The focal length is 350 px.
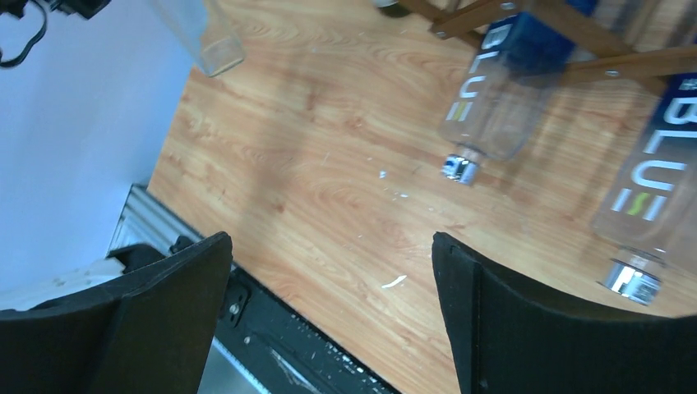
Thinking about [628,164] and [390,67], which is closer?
[628,164]

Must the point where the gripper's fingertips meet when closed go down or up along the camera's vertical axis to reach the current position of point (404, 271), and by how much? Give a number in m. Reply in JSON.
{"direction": "down", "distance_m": 0.073}

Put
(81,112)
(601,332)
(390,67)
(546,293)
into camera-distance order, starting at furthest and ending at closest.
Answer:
(81,112) > (390,67) > (546,293) > (601,332)

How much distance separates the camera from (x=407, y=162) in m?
0.444

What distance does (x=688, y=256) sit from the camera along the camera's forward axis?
23.8cm

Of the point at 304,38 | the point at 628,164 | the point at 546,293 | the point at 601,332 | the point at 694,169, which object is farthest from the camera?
the point at 304,38

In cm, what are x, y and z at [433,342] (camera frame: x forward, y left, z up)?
(40.2, -10.1, -16.9)

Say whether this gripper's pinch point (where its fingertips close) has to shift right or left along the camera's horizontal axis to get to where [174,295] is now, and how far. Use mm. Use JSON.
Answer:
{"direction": "left", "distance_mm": 42}

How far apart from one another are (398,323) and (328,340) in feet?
0.354

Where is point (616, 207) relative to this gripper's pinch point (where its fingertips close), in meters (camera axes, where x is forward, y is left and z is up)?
(0.117, -0.212, 0.010)

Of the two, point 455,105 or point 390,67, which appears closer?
point 455,105

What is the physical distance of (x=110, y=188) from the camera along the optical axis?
0.715 m

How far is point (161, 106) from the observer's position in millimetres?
723

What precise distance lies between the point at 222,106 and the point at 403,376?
0.524 m

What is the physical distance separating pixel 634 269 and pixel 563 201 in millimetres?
112

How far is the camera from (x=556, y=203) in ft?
1.173

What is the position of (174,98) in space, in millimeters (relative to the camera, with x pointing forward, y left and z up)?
(735, 357, 203)

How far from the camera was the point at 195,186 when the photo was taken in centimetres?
64.8

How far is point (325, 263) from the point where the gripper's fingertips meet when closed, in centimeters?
34.7

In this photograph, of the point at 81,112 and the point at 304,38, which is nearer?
the point at 304,38

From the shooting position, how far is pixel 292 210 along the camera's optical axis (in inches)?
20.77

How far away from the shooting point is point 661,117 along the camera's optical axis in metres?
0.261

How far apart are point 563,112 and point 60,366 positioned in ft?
1.398

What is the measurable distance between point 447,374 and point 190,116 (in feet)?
2.015

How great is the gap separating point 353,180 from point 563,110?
254mm

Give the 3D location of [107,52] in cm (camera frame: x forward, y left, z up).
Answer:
(61.3, 41.7, 24.9)

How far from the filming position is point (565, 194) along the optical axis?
0.354 metres
